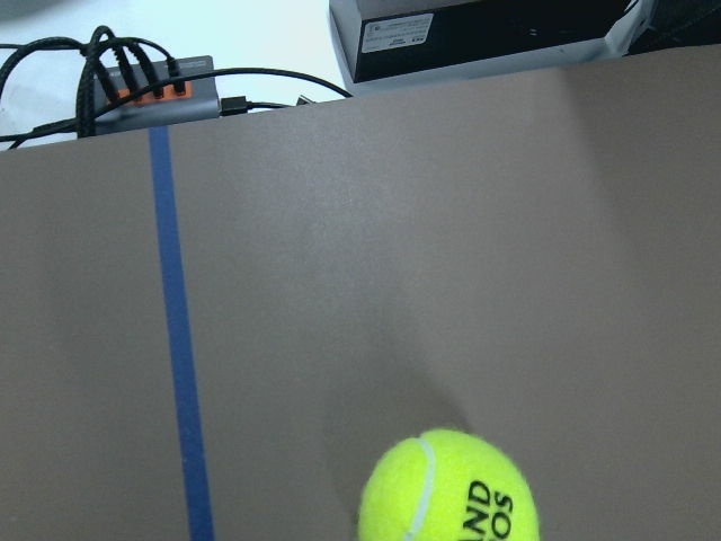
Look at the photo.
Q1. Find the depth of the surface at column 114, row 257. Report lengths in cm.
A1. 25.6 cm from the camera.

Q2. How far off is the surface at column 445, row 201 from whoever took this picture, in cm?
A2. 28.1 cm.

Q3. The surface at column 133, row 511 vs the surface at column 614, row 280, which is nearer the lens?
A3. The surface at column 133, row 511, I think.

Q4. Tell me how far it is between the surface at column 445, row 201 and the surface at column 99, row 212. Report lengths in cm.
A4. Approximately 17.9 cm.

Q5. what is distance of the surface at column 99, row 212 to the camera
Report lengths in cm.
A5. The depth is 26.2 cm.

Q6. I'd like the distance from the camera to the surface at column 465, row 27. Report lengths in cm.
A6. Maybe 38.0 cm.

Q7. How far is the surface at column 192, row 303 from where the picture was taken, in cm?
A7. It's about 25.3 cm away.

Q8. Measure the surface at column 192, row 303 to the surface at column 114, row 257, straight line. Report lengths in cm.
A8. They're about 4.5 cm apart.

